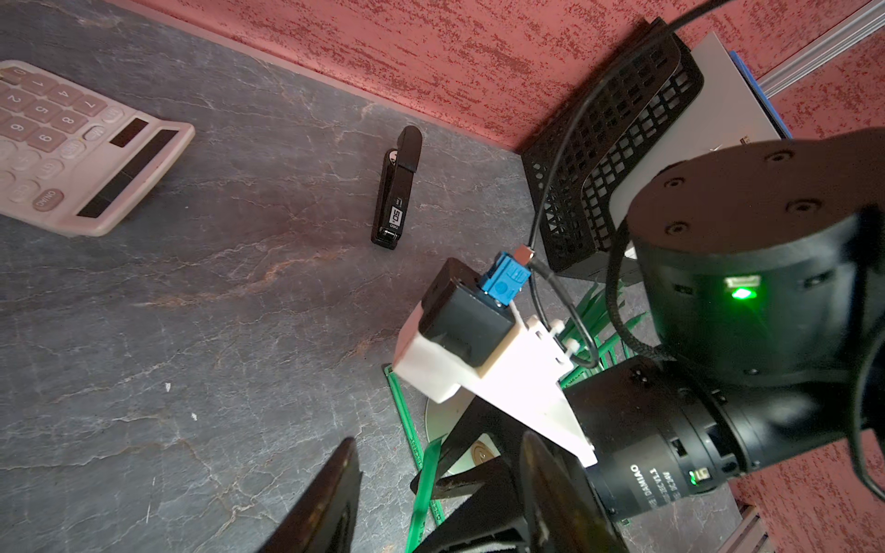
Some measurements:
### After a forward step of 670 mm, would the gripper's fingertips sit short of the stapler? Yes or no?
no

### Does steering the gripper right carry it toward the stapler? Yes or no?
no

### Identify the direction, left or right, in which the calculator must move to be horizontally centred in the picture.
right

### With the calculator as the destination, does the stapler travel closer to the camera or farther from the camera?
closer

